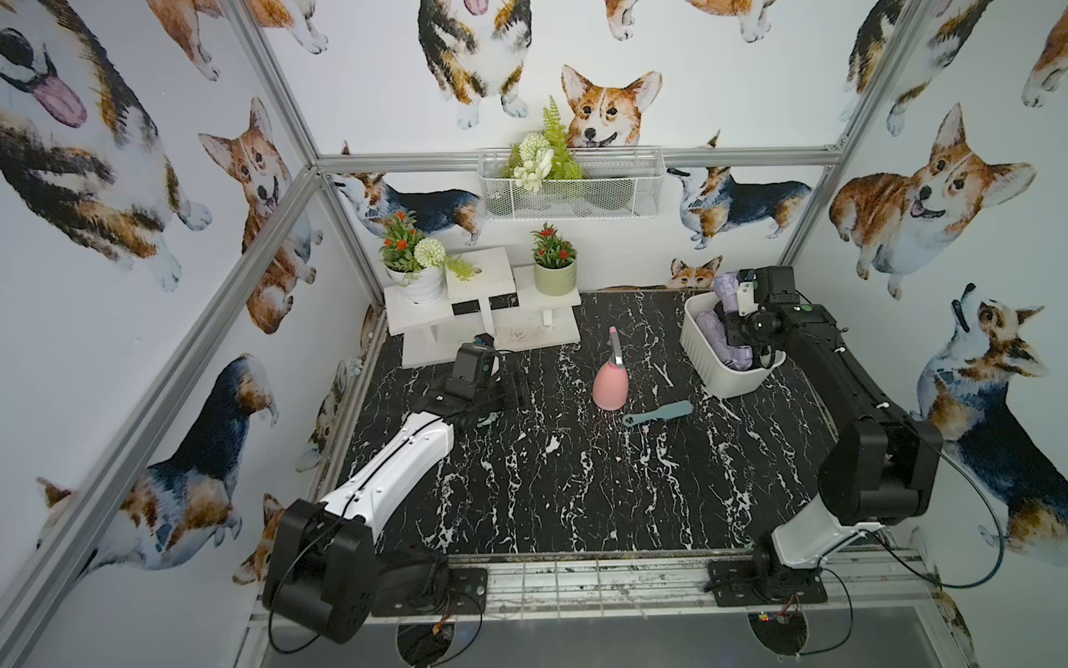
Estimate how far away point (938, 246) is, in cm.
74.7
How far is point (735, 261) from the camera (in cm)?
122.3
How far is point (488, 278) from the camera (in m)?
0.95
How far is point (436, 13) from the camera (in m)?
0.75
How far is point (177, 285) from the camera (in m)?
0.60
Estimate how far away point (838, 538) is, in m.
0.55
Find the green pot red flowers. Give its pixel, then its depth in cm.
(555, 259), 92.6 cm
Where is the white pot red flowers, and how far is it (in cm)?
(418, 265), 89.8 cm
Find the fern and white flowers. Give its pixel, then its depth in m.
(539, 158), 0.805 m
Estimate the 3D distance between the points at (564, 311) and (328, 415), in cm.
64.8
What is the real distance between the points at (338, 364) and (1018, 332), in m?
1.32
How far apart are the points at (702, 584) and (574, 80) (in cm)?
101.1
